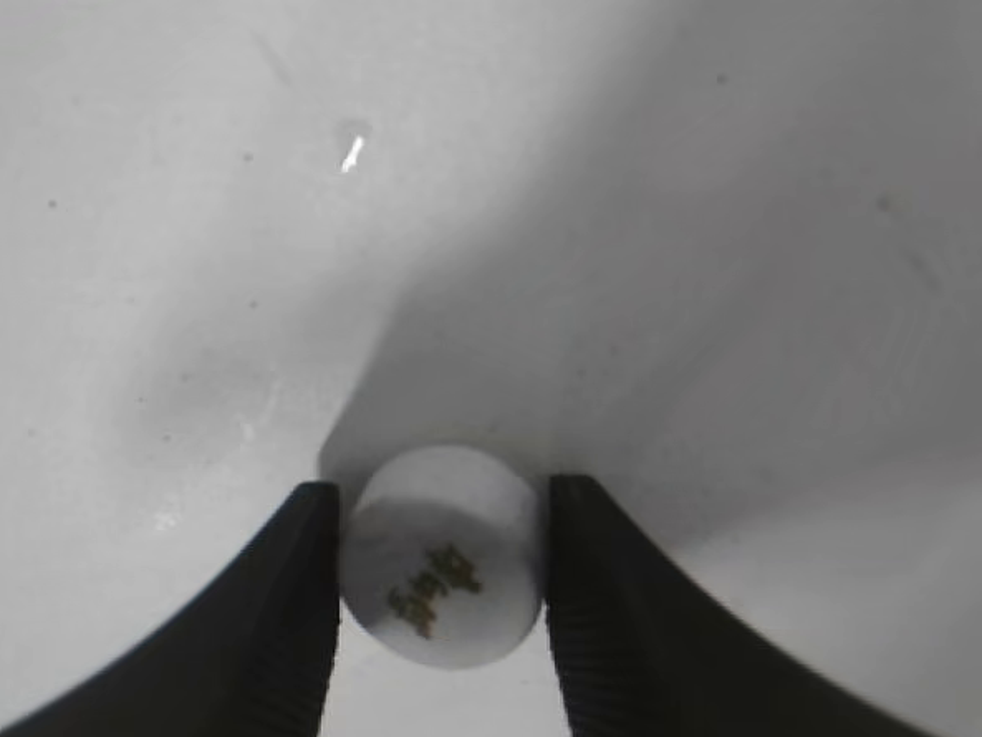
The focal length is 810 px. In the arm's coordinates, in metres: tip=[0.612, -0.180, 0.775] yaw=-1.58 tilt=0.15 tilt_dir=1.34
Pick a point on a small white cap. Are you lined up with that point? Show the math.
Small white cap: at (444, 577)
Spot straight below the gripper: (448, 538)
Gap right in the picture ≈ 0.001 m
Gap up in the picture ≈ 0.004 m
Picture right, in the arm's axes = (cos(yaw), sin(yaw)) = (cos(-1.58), sin(-1.58)) = (-0.009, -1.000)
Picture up, in the arm's axes = (-sin(yaw), cos(yaw)) = (1.000, -0.009)
Move = gap right × picture right + gap up × picture up = 0.001 × (-0.009, -1.000) + 0.004 × (1.000, -0.009) = (0.004, -0.001) m
New position = tip + move = (0.612, -0.180) + (0.004, -0.001) = (0.616, -0.181) m
Distance to move = √(0.004² + (-0.001)²) = 0.004 m
Lined up (within 0.02 m)? 0.004 < 0.02, so yes
